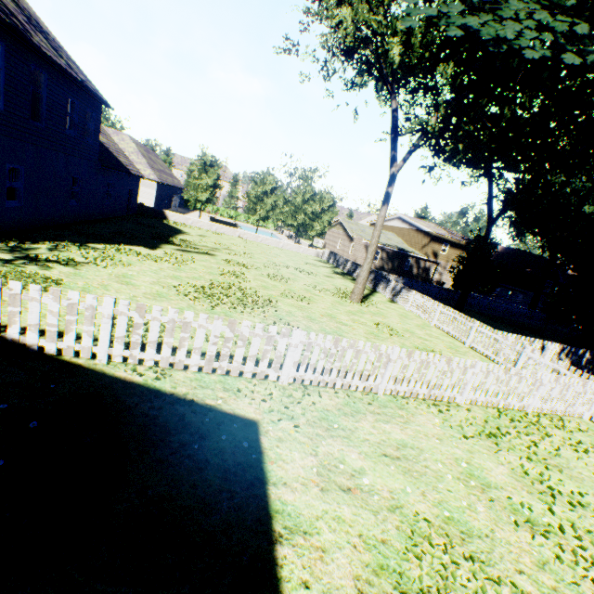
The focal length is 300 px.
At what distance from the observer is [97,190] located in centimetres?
1917

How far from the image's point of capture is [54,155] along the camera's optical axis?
45.5 feet

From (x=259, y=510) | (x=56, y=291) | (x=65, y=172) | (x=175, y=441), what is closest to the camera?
(x=259, y=510)

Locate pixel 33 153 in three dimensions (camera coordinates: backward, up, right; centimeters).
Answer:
(-1245, 601, -1103)

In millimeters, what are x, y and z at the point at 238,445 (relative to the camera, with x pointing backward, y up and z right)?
(-4523, -2269, -883)

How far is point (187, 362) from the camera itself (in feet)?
19.4

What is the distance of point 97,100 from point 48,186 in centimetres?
634

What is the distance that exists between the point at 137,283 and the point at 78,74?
12.9 m

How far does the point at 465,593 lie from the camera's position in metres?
3.33

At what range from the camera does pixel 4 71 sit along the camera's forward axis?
10.1 metres

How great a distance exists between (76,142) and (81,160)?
105 cm

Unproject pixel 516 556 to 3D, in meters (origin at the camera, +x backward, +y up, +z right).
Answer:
(-3.99, -3.49, 2.95)

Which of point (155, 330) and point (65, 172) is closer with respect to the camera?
point (155, 330)

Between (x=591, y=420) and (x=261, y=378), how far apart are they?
10.7 m

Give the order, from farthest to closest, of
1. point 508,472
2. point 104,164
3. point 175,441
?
1. point 104,164
2. point 508,472
3. point 175,441

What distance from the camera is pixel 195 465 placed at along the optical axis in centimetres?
400

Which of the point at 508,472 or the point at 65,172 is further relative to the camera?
the point at 65,172

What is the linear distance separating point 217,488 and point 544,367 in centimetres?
1215

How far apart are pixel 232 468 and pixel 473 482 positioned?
4191mm

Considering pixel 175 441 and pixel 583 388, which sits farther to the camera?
pixel 583 388

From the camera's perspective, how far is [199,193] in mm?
31844

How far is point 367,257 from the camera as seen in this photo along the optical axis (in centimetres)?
1623

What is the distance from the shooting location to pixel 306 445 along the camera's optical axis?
491cm
